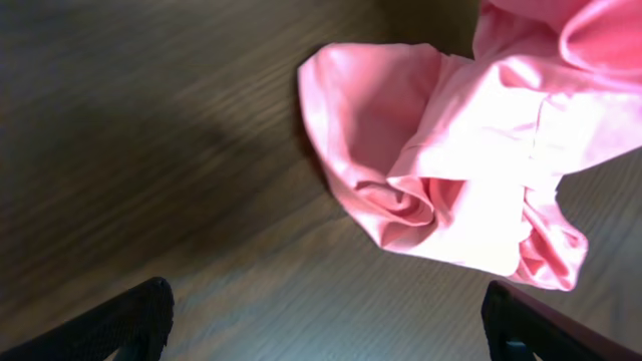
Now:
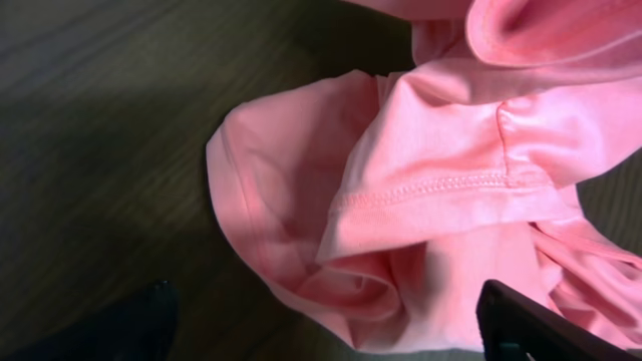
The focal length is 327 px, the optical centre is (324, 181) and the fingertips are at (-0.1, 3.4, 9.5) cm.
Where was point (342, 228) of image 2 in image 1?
[421, 157]
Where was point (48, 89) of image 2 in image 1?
out of view
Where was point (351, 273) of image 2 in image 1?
[401, 187]
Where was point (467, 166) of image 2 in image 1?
[511, 137]
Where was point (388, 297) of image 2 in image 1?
[420, 212]
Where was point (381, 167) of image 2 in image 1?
[462, 122]
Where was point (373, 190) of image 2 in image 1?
[451, 136]
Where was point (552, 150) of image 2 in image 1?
[562, 140]
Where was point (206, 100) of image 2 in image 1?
[298, 32]
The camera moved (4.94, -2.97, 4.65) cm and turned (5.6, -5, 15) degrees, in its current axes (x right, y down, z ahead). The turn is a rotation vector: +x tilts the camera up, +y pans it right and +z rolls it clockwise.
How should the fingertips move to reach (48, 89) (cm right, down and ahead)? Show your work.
Match in image 1: out of view, so can't triangulate
Estimated depth ~ 18.5 cm
Right of the camera ~ -15.8 cm
Down from the camera ~ -5.3 cm
From the fingertips = (right, down, depth) - fingertips = (-15.8, -5.3, 18.5) - (-0.1, 3.4, 9.5) = (-15.7, -8.7, 9.0) cm
Between the fingers? no
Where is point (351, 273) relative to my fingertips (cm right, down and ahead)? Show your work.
Match in image 1: (401, 187)
Lens distortion: small
Corrected for the turn = (401, 187) rotated by (-5.6, 5, -15) degrees = (435, 195)
Parallax in x = 435 - 351 = 84 px
Pixels from centre = 435 - 324 = 111 px
Depth = (focal length * move right - pixels from centre * move ahead) / parallax = (327 * 4.94 - 111 * 4.65) / 84 = (1615.38 - 516.15) / 84 = 1099.23 / 84 = 13.1 cm
Right of the camera = (x - centre x) * depth / focal length = (351 - 324) * 13.1 / 327 = 1.1 cm
Down from the camera = (y - centre y) * depth / focal length = (273 - 181) * 13.1 / 327 = 3.7 cm
From the fingertips = (right, down, depth) - fingertips = (1.1, 3.7, 13.1) - (-0.1, 3.4, 9.5) = (1.2, 0.3, 3.6) cm
Between the fingers? no
